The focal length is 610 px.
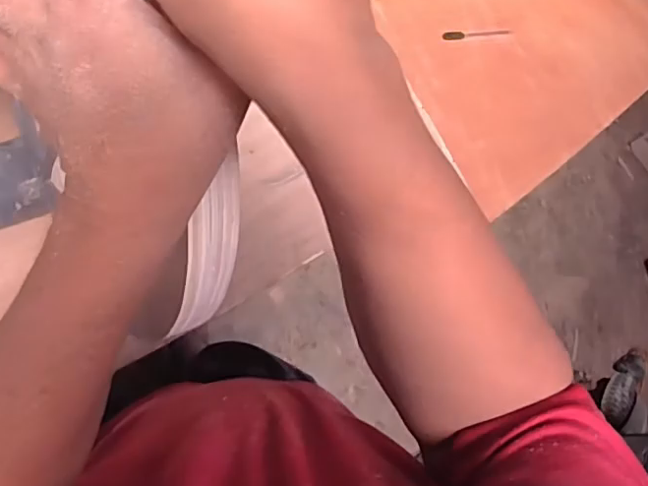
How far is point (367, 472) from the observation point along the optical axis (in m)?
0.295

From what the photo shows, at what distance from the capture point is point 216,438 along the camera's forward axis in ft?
1.176

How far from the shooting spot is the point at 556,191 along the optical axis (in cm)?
199.3

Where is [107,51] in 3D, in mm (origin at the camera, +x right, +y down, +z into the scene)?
(-75, -68, 196)

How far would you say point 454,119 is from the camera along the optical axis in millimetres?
810

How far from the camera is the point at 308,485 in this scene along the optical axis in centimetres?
29.5

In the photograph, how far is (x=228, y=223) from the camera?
0.990 ft

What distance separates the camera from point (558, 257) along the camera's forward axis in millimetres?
2029

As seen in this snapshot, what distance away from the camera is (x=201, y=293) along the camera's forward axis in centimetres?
33.0

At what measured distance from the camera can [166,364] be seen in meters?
1.410
